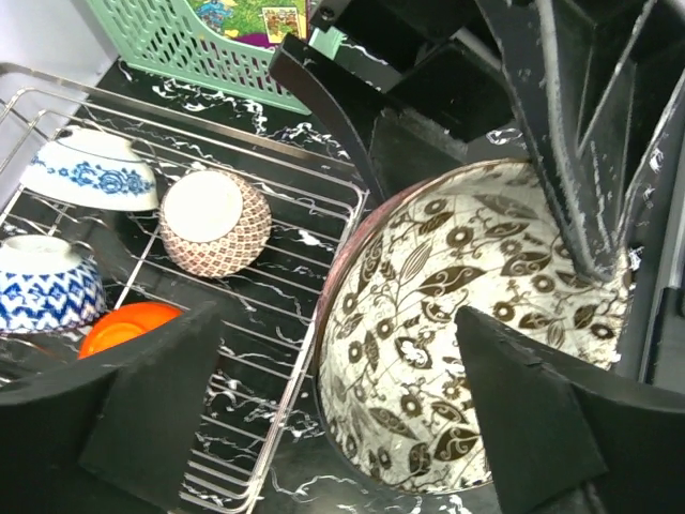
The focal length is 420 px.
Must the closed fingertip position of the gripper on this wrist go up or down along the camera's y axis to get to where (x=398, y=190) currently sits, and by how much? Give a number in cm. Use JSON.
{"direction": "up", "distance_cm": 5.0}

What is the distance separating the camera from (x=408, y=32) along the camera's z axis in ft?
0.56

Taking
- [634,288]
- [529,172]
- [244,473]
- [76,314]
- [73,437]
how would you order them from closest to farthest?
[73,437]
[529,172]
[76,314]
[244,473]
[634,288]

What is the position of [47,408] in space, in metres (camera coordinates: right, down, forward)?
(-0.044, 0.022, 0.061)

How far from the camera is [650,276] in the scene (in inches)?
18.39

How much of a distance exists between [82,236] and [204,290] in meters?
0.16

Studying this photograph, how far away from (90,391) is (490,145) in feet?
1.73

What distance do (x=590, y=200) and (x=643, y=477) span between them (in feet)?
0.25

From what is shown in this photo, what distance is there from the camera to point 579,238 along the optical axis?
0.11 m

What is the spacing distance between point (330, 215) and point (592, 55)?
374mm

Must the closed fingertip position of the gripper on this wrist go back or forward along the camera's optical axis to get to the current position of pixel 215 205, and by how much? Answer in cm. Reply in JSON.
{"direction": "forward", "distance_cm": 24.4}

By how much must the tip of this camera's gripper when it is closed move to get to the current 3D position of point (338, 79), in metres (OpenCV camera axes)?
(0.000, -0.095, 0.025)

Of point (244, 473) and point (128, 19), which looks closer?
point (244, 473)

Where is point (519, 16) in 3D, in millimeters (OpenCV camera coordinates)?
(45, -63, 106)

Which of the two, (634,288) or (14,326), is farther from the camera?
(634,288)

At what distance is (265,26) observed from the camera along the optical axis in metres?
0.46

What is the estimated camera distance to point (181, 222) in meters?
0.39

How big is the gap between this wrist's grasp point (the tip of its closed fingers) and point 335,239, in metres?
0.33

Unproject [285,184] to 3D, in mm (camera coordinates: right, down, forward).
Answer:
(-70, -91, 497)

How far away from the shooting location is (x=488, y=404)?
120 millimetres

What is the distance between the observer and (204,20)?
1.523 ft

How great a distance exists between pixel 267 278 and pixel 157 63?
318mm

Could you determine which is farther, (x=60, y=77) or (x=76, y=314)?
(x=60, y=77)

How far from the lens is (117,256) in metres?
0.47

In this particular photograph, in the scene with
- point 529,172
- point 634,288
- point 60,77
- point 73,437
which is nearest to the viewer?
point 73,437

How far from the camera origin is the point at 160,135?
0.52 meters

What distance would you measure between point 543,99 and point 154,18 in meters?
0.49
